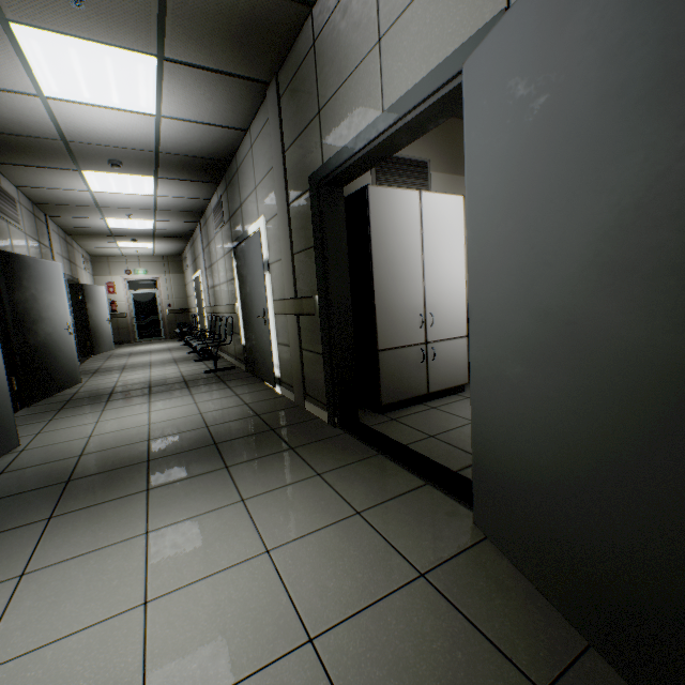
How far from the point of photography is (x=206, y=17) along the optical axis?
255 centimetres

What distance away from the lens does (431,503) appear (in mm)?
1879

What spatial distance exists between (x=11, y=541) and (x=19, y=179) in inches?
230

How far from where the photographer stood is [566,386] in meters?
1.05

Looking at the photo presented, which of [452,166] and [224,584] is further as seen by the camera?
[452,166]

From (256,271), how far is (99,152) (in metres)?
2.59

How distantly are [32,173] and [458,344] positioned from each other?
6.50 metres

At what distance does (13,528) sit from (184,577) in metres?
1.25

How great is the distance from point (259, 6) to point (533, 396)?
3201 mm

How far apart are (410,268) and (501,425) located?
2210 millimetres

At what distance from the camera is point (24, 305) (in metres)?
4.62

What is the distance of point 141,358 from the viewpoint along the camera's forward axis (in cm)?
875

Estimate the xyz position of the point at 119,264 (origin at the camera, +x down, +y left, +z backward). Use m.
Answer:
(-2.92, 8.38, -12.87)

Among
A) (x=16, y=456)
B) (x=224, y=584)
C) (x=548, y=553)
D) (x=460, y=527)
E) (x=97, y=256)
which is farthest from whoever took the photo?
(x=97, y=256)

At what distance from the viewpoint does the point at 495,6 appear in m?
1.35

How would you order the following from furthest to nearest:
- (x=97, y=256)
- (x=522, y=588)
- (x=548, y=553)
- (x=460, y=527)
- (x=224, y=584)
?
(x=97, y=256) → (x=460, y=527) → (x=224, y=584) → (x=522, y=588) → (x=548, y=553)

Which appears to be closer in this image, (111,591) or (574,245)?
(574,245)

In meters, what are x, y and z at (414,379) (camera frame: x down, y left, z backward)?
(0.37, -0.73, -3.45)

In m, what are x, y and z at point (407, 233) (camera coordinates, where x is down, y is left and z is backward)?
(-1.04, -0.62, -3.27)

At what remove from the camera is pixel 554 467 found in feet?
3.70

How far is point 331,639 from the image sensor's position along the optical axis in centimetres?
117

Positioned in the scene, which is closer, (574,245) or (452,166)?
(574,245)

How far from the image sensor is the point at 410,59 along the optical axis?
1777 mm
